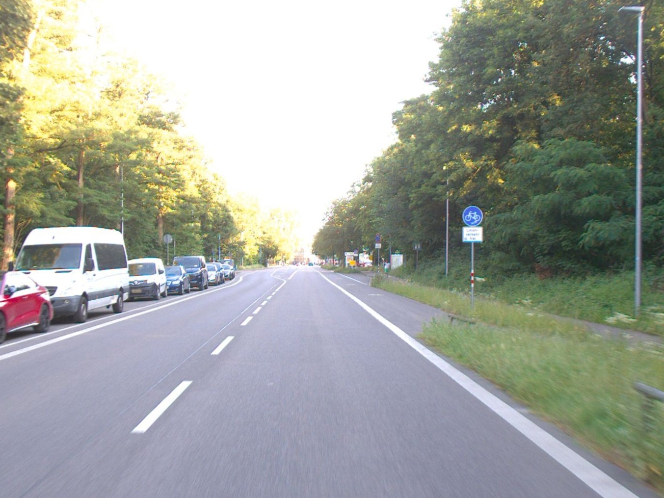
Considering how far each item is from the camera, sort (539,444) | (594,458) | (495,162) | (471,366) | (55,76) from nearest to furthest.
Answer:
(594,458), (539,444), (471,366), (495,162), (55,76)

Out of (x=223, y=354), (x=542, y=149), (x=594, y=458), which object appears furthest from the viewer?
(x=542, y=149)

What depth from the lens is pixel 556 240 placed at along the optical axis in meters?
33.8

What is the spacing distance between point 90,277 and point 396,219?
49548 millimetres

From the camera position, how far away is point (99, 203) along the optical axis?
49.2 m

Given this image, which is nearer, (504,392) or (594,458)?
(594,458)

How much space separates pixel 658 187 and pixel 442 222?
32.7m

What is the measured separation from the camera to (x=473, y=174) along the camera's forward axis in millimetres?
44138

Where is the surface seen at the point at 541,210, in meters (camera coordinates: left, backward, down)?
(-9.22, -35.07, -1.64)

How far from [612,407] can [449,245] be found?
45.6 meters

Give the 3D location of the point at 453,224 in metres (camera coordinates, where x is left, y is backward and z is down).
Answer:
(-9.40, -61.35, -1.81)

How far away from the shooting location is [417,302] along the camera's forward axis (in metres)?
28.8

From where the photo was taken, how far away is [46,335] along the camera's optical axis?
648 inches

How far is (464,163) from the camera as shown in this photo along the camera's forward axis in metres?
40.1

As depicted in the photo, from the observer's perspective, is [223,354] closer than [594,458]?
No

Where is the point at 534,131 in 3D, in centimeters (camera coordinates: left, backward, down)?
(-961, -3773, -532)

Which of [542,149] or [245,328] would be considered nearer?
[245,328]

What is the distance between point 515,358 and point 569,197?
2310 cm

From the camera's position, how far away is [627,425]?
5.70 metres

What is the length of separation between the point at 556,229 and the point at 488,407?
2711cm

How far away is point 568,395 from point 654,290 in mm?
17873

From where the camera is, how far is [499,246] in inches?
1667

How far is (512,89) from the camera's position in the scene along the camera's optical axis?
134 feet
